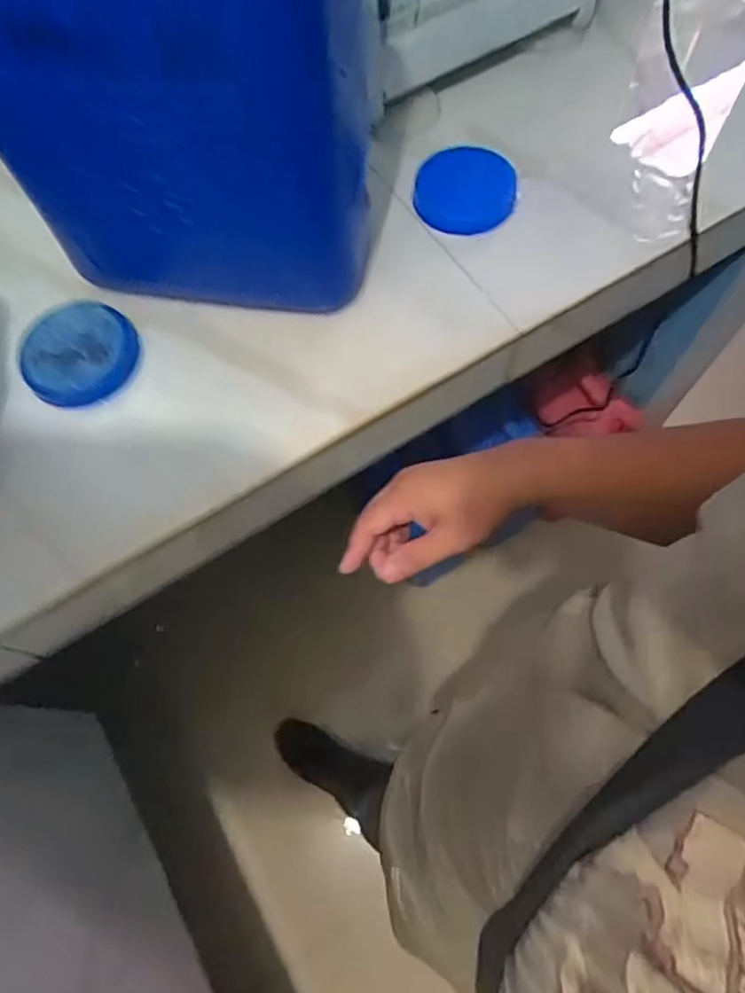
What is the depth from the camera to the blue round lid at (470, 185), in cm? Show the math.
Edge pixels: (412, 191), (517, 191)
Actual size parallel to the image plane: about 12.1 cm
Apparent size = 517 - 412 = 105 px
Focal length: about 610 px
Distance = focal length * actual size / apparent size = 610 * 12.1 / 105 = 70.3 cm
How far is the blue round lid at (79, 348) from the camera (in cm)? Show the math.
Edge pixels: (18, 353), (141, 353)
Actual size parallel to the image plane: about 13.0 cm
Apparent size = 141 - 18 = 123 px
Distance = focal length * actual size / apparent size = 610 * 13.0 / 123 = 64.5 cm
